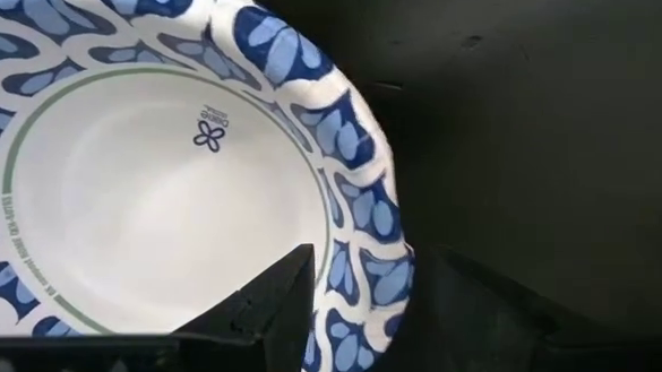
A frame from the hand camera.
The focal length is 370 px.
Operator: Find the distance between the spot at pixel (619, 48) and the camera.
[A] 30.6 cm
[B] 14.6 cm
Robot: [B]
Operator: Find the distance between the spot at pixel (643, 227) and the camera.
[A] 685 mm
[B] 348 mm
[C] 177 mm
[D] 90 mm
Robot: [C]
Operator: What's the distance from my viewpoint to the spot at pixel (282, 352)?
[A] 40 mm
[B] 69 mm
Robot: [B]
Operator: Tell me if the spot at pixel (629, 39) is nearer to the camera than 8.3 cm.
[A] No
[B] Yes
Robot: [A]
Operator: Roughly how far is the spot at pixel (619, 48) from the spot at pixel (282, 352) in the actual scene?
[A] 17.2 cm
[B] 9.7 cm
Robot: [A]
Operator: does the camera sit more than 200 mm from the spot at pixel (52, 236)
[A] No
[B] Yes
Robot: [A]
